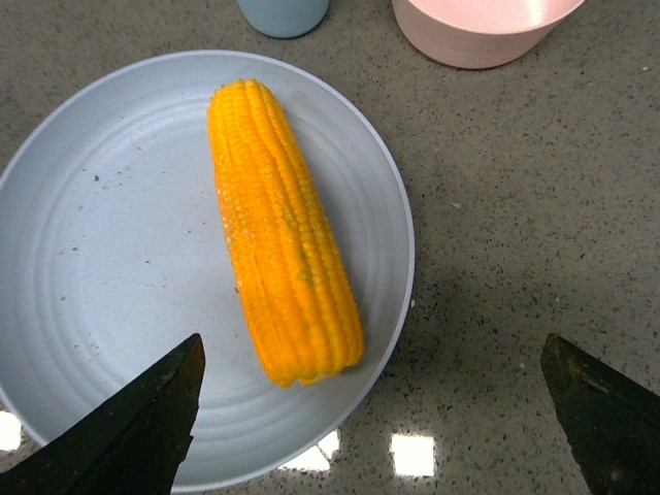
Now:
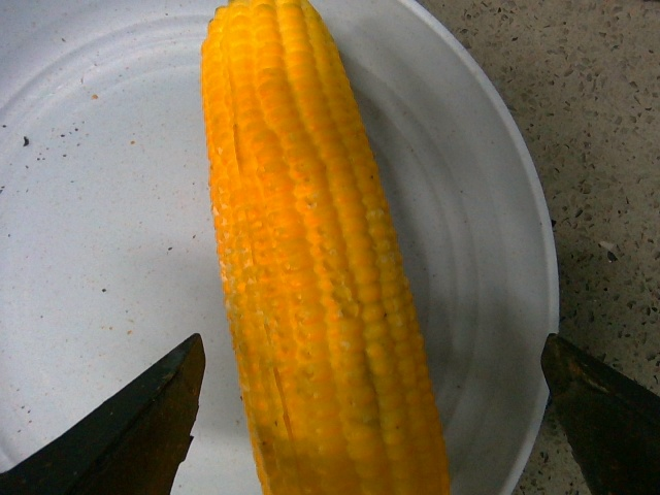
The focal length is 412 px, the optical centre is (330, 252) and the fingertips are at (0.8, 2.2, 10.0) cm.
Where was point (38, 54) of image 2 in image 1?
[107, 126]
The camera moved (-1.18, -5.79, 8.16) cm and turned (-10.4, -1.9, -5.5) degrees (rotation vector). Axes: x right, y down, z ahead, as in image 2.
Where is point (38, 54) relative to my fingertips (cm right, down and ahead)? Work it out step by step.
In image 1: (107, 126)
Lens distortion: small
Without the rotation = (107, 126) rotated by (10.4, 1.9, 5.5) degrees = (125, 19)
Disparity in x = 125 - 38 = 87 px
Pixels from centre = 125 - 330 = -205 px
Depth = (focal length · move right - pixels from centre · move ahead) / disparity = (412 · (-1.18) - (-205) · 8.16) / 87 = (-486.16 - (-1672.8)) / 87 = 1186.64 / 87 = 13.6 cm
Right of the camera ≈ -9.8 cm
Down from the camera ≈ -6.6 cm
From the fingertips = (right, down, depth) - fingertips = (-9.8, -6.6, 13.6) - (0.8, 2.2, 10.0) = (-10.6, -8.8, 3.6) cm
Is that point where the fingertips would close? no
